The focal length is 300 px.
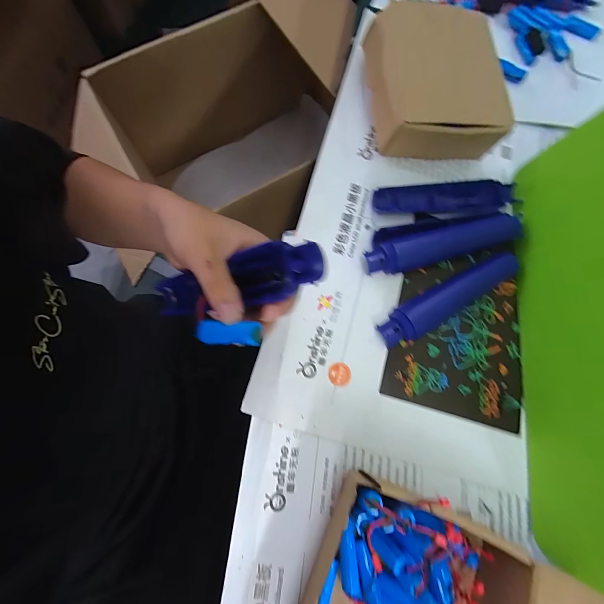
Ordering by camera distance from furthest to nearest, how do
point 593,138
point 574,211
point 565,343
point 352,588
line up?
point 565,343, point 574,211, point 593,138, point 352,588

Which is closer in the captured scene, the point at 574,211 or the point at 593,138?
the point at 593,138

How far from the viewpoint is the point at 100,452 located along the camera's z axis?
1.203ft

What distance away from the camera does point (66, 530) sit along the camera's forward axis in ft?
1.060

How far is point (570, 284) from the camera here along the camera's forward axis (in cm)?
35.7

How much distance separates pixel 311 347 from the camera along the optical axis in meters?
0.308

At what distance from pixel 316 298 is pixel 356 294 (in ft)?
0.142

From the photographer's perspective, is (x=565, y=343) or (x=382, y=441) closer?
(x=382, y=441)

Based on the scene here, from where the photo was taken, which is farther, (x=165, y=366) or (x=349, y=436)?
(x=165, y=366)

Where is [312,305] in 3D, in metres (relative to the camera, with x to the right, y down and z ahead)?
(0.011, 0.003, 0.317)

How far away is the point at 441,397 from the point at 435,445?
1.82 inches

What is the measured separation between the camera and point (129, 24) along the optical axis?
1.024 meters

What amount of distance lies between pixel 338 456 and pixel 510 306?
0.805 feet

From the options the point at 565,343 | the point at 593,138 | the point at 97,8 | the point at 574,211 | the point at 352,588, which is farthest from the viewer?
the point at 97,8

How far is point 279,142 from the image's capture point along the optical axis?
771 millimetres

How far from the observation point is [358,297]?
32.6 cm

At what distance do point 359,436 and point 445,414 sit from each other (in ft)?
0.292

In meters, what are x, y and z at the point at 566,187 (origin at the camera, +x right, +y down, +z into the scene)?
(0.271, -0.118, 0.315)

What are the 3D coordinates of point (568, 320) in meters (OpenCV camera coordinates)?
(0.315, 0.022, 0.367)

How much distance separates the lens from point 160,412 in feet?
1.326

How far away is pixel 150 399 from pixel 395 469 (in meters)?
0.315

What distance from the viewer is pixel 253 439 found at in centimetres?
28.7

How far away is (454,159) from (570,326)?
0.243 metres
